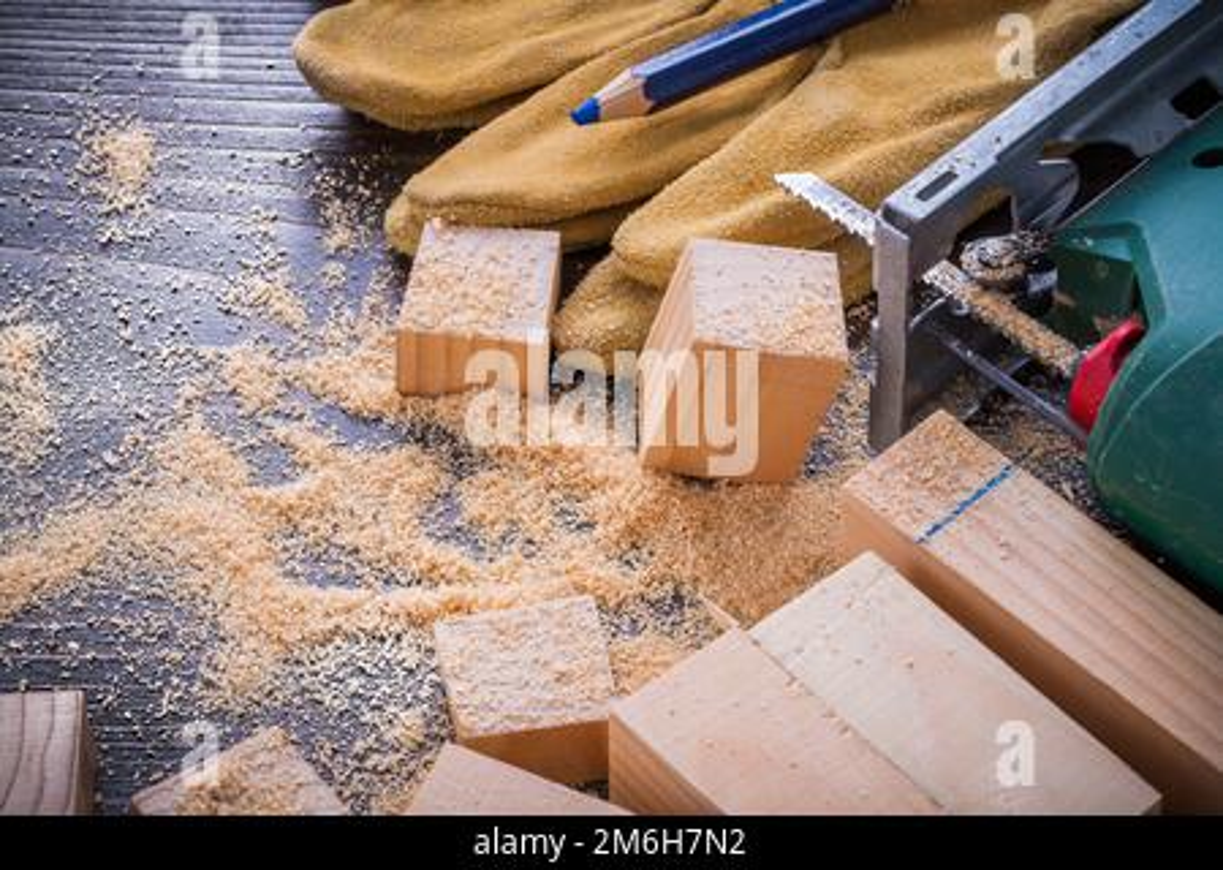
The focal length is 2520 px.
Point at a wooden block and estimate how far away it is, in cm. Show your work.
Location: (944, 702)
Edges: (792, 604), (1150, 811)
Size in the image = sqrt((1150 - 792)**2 + (811 - 604)**2) = 414 px
Real size ~ 9.3 cm
Depth = focal length * real size / size in the image = 2520 * 9.3 / 414 = 56.6 cm
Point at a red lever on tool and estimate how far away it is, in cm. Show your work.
Location: (1102, 371)
Edges: (1074, 420), (1134, 316)
Size in the image = sqrt((1134 - 1074)**2 + (420 - 316)**2) = 120 px
Real size ~ 2.9 cm
Depth = focal length * real size / size in the image = 2520 * 2.9 / 120 = 60.9 cm
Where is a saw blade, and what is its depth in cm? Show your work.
Location: (941, 275)
Edges: (778, 175), (1074, 365)
Size in the image = sqrt((1074 - 778)**2 + (365 - 175)**2) = 352 px
Real size ~ 8.8 cm
Depth = focal length * real size / size in the image = 2520 * 8.8 / 352 = 63.0 cm
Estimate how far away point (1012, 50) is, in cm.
70.3
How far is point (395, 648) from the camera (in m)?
0.622
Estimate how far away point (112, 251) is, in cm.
72.0
